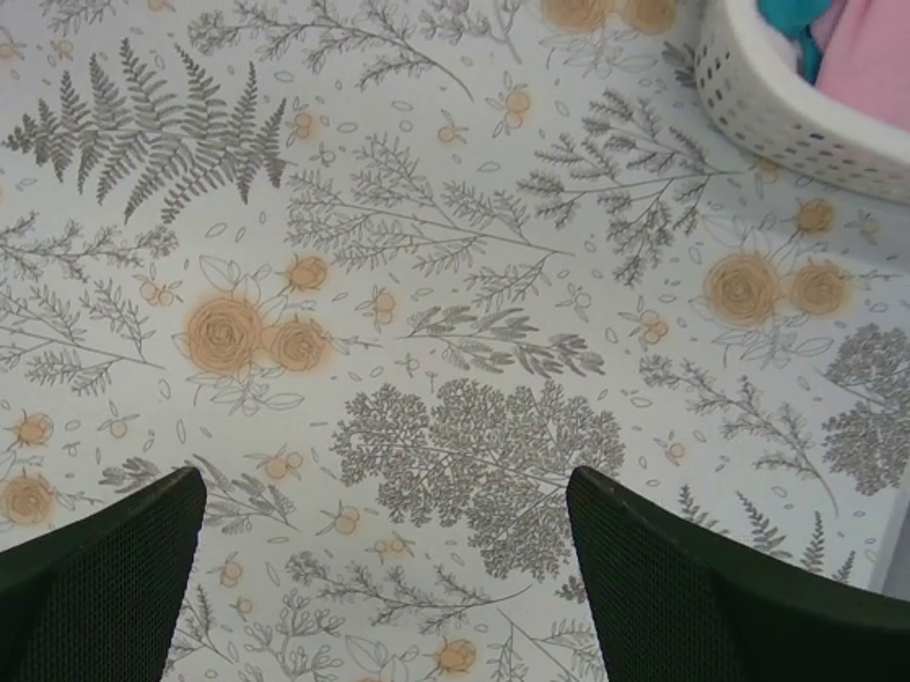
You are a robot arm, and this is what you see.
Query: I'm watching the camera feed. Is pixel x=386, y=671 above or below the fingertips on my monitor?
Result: In the photo, pixel x=386, y=671 is below the fingertips.
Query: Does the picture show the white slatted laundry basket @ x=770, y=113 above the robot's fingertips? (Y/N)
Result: Y.
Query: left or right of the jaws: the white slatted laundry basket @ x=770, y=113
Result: For the white slatted laundry basket @ x=770, y=113, it's right.
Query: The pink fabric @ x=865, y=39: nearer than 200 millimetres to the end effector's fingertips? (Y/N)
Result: N
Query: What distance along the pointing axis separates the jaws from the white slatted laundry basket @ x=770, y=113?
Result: 20.2 centimetres more.
